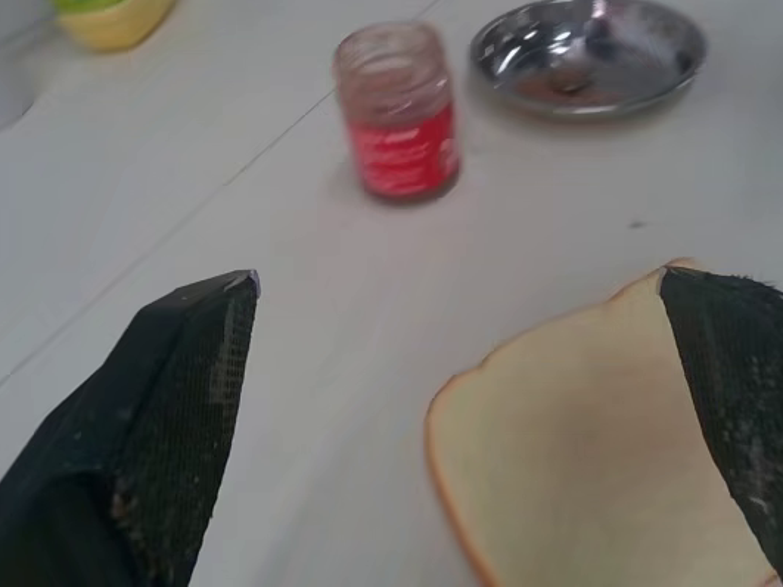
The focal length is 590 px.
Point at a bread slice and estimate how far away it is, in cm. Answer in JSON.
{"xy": [547, 406], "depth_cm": 21.7}
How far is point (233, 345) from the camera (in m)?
0.089
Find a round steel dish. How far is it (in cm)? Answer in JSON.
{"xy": [645, 49], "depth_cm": 37.7}
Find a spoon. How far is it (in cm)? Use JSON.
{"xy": [569, 70], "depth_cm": 38.3}
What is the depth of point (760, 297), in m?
0.078
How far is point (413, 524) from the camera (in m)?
0.201
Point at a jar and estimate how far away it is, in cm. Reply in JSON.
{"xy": [390, 67], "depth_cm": 26.9}
